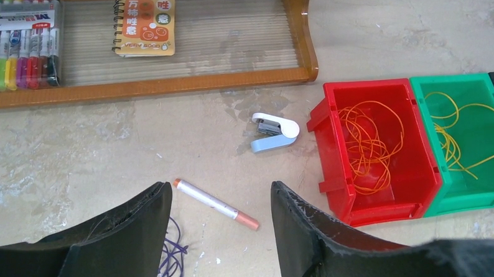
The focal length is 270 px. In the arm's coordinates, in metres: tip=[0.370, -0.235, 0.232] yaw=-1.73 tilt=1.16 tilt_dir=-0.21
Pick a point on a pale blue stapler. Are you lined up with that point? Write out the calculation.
Pale blue stapler: pixel (280, 127)
Spot straight below the gripper: (210, 213)
Offset right in the image ≈ 0.092 m
Offset up in the image ≈ 0.113 m
Image right, in the arm's axes = (cos(yaw), sin(yaw)) = (cos(-1.73), sin(-1.73)) = (-0.159, -0.987)
Image up, in the arm's axes = (-sin(yaw), cos(yaw)) = (0.987, -0.159)
Move = offset right × image right + offset up × image up = 0.092 × (-0.159, -0.987) + 0.113 × (0.987, -0.159) = (0.097, -0.109) m
Target = tip + move = (0.370, -0.235) + (0.097, -0.109) = (0.467, -0.344) m
Distance to move = √(0.097² + (-0.109)²) = 0.146 m
Lined up (within 0.02 m)? 0.146 ≥ 0.02, so no
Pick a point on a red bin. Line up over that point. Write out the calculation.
Red bin: pixel (415, 164)
Spot straight below the gripper: (210, 213)
Offset right in the image ≈ 0.256 m
Offset up in the image ≈ 0.056 m
Image right, in the arm's axes = (cos(yaw), sin(yaw)) = (cos(-1.73), sin(-1.73)) = (-0.159, -0.987)
Image up, in the arm's axes = (-sin(yaw), cos(yaw)) = (0.987, -0.159)
Move = offset right × image right + offset up × image up = 0.256 × (-0.159, -0.987) + 0.056 × (0.987, -0.159) = (0.015, -0.262) m
Target = tip + move = (0.370, -0.235) + (0.015, -0.262) = (0.385, -0.497) m
Distance to move = √(0.015² + (-0.262)²) = 0.262 m
Lined up already (within 0.02 m)? 0.262 ≥ 0.02, so no
